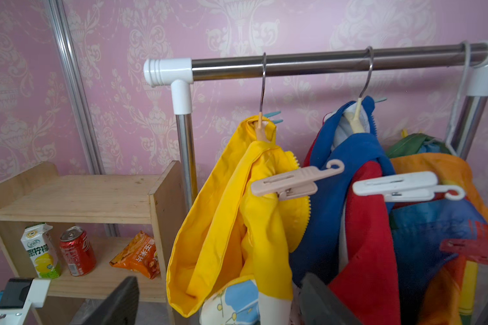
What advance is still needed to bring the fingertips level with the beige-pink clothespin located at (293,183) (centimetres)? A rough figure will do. 10 cm in the pointing direction.
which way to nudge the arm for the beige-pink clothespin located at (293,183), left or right Hmm, right.
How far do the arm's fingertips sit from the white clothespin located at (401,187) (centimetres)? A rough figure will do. 19 cm from the fingertips.
